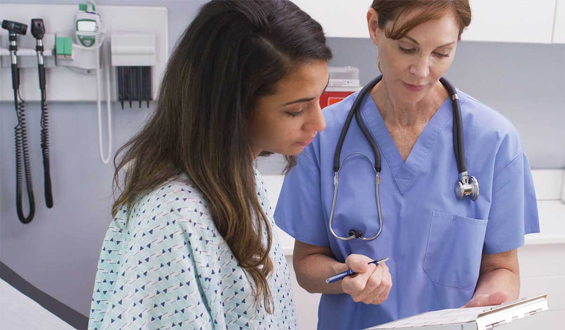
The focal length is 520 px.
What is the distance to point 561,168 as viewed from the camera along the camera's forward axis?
7.29 ft

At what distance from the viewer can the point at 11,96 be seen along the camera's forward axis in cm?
187

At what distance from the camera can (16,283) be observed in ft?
5.20

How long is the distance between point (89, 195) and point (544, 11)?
1.77m

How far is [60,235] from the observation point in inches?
79.7

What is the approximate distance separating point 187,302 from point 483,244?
0.68 m

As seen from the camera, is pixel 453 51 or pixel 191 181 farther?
pixel 453 51

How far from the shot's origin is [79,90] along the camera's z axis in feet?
6.18

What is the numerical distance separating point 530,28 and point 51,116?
174 centimetres

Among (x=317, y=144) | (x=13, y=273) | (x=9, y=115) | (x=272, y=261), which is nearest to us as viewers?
(x=272, y=261)

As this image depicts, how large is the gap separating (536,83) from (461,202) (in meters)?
1.36

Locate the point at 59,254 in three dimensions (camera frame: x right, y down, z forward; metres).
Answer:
(-0.88, 0.35, 2.03)

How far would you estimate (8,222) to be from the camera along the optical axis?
1.99 meters

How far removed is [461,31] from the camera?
3.32 ft

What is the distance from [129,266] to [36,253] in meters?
1.57

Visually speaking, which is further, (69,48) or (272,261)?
(69,48)

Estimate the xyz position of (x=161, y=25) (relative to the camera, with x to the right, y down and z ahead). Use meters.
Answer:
(-0.44, -0.51, 1.89)

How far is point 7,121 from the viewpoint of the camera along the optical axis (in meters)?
1.92

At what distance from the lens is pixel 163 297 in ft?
2.22

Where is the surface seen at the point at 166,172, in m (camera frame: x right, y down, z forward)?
(-0.17, 0.01, 0.74)

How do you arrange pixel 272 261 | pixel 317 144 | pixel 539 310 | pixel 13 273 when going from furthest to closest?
1. pixel 13 273
2. pixel 317 144
3. pixel 272 261
4. pixel 539 310

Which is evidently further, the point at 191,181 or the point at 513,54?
the point at 513,54

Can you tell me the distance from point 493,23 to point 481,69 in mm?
420
